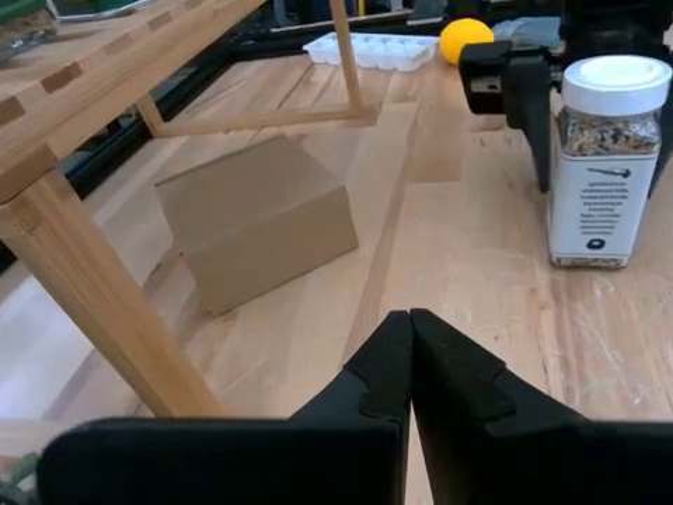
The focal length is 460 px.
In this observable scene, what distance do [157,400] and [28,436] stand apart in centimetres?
13.8

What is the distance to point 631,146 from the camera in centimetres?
21.2

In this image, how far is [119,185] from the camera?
499mm

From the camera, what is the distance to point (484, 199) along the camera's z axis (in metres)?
0.342

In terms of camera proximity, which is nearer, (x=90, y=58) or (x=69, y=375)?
(x=90, y=58)

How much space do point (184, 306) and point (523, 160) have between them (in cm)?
29.1

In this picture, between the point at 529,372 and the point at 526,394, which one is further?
the point at 529,372

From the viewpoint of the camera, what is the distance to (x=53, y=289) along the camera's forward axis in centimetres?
13.2

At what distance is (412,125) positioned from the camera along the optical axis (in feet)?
1.532

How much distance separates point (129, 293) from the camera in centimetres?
15.3

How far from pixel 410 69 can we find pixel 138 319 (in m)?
0.546

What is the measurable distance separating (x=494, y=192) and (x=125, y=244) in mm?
311

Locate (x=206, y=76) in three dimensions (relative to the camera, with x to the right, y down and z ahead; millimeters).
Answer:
(-201, -274, 722)

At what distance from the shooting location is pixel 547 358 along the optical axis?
225 millimetres

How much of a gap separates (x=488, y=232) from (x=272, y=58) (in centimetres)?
62.0

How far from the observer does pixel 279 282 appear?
0.306 m

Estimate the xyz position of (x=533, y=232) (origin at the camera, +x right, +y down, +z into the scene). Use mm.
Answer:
(134, -14, 301)

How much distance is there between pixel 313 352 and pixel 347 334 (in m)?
0.022

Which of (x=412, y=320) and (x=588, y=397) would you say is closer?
(x=412, y=320)

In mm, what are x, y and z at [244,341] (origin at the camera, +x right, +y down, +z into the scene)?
(-55, 54, 279)

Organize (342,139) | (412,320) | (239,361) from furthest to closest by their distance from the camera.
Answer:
(342,139) > (239,361) > (412,320)

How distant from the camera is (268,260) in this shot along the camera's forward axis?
0.292 meters

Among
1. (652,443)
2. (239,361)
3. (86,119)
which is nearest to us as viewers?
(652,443)
